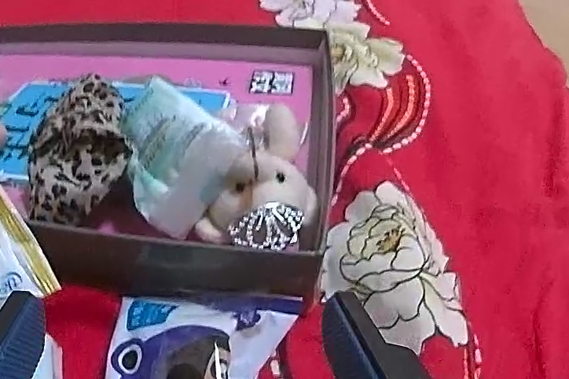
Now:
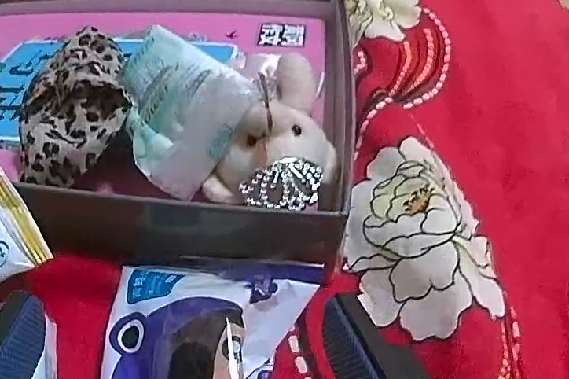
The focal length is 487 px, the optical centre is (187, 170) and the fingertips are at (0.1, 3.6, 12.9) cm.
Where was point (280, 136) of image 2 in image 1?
[265, 183]
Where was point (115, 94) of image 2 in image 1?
[117, 143]
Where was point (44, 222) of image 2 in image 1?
[53, 256]
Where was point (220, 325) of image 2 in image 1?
[209, 349]
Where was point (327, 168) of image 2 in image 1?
[307, 211]
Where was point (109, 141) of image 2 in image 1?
[112, 184]
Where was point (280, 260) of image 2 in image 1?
[265, 294]
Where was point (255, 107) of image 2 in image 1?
[243, 156]
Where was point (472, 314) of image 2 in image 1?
[435, 342]
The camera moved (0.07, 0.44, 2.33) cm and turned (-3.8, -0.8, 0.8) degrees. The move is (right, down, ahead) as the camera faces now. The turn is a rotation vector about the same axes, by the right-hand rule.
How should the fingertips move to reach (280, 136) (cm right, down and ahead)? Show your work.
In image 1: (265, 183)
Lens distortion: small
Corrected for the turn = (265, 183) rotated by (3.8, 0.8, -0.8) degrees = (272, 150)
Shift in y = 150 - 136 = 14 px
Pixels from centre = 150 - 170 = -20 px
Depth = (focal length × move down - pixels from centre × move ahead) / shift = (487 × 0.44 - (-20) × 2.33) / 14 = (214.28 - (-46.6)) / 14 = 260.88 / 14 = 18.6 cm
Right of the camera = (x - centre x) × depth / focal length = (280 - 187) × 18.6 / 487 = 3.6 cm
Down from the camera = (y - centre y) × depth / focal length = (136 - 170) × 18.6 / 487 = -1.3 cm
From the fingertips = (right, down, depth) - fingertips = (3.6, -1.3, 18.6) - (0.1, 3.6, 12.9) = (3.5, -4.9, 5.7) cm
Between the fingers? no
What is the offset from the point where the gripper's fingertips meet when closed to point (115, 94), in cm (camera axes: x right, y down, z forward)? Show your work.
In image 1: (117, 143)
Lens distortion: small
Corrected for the turn = (117, 143) rotated by (3.8, 0.8, -0.8) degrees = (123, 111)
Shift in y = 111 - 94 = 17 px
Pixels from centre = 111 - 170 = -59 px
Depth = (focal length × move down - pixels from centre × move ahead) / shift = (487 × 0.44 - (-59) × 2.33) / 17 = (214.28 - (-137.47)) / 17 = 351.75 / 17 = 20.7 cm
Right of the camera = (x - centre x) × depth / focal length = (115 - 187) × 20.7 / 487 = -3.1 cm
Down from the camera = (y - centre y) × depth / focal length = (94 - 170) × 20.7 / 487 = -3.2 cm
From the fingertips = (right, down, depth) - fingertips = (-3.1, -3.2, 20.7) - (0.1, 3.6, 12.9) = (-3.2, -6.8, 7.8) cm
Between the fingers? no
